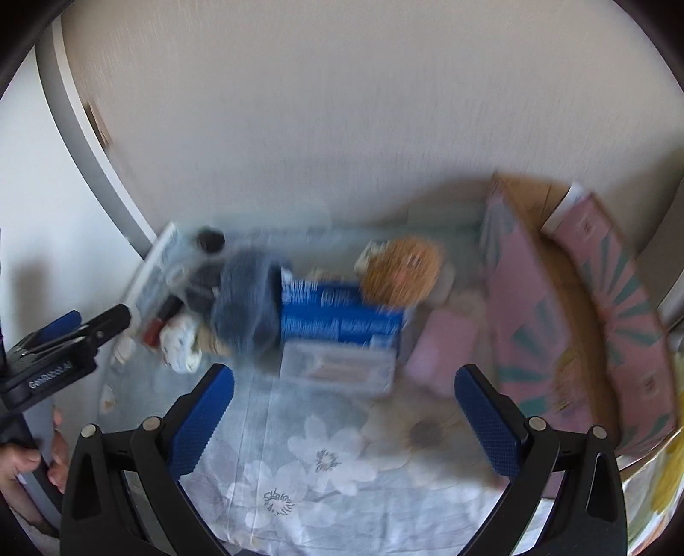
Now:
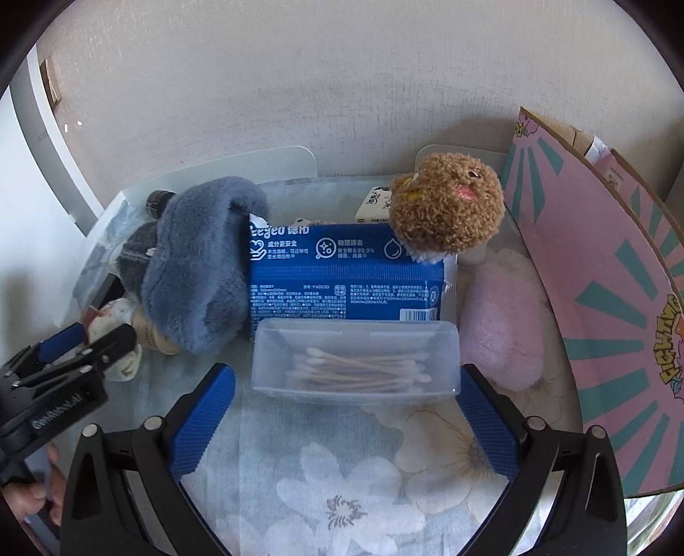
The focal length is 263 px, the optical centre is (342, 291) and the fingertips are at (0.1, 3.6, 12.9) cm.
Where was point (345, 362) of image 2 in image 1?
[334, 367]
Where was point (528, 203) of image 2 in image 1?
[491, 253]
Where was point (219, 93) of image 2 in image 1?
[250, 159]
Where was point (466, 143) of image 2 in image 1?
[450, 198]
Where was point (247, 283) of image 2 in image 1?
[279, 315]
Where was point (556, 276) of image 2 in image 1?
[501, 315]
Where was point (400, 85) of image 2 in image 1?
[394, 156]
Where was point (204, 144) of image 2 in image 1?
[239, 193]
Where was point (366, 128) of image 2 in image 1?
[368, 188]
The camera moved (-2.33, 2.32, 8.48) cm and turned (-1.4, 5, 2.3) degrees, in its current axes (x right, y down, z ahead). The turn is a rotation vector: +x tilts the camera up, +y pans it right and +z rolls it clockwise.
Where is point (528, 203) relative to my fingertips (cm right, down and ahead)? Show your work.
Match in image 1: (491, 253)
Lens distortion: too large to triangulate
Depth by eye ≈ 18.1 cm
Right of the camera ≈ 16.5 cm
Down from the camera ≈ -7.7 cm
From the fingertips = (right, down, depth) − fingertips = (16.5, -7.7, 18.1) − (0.1, 3.6, 12.9) = (16.4, -11.3, 5.2) cm
Between the fingers? no
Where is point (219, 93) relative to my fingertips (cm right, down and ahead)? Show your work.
Match in image 1: (250, 159)
Lens distortion: too large to triangulate
Depth by eye ≈ 17.5 cm
Right of the camera ≈ -11.5 cm
Down from the camera ≈ -18.6 cm
From the fingertips = (right, down, depth) − fingertips = (-11.5, -18.6, 17.5) − (0.1, 3.6, 12.9) = (-11.6, -22.2, 4.6) cm
Between the fingers? no
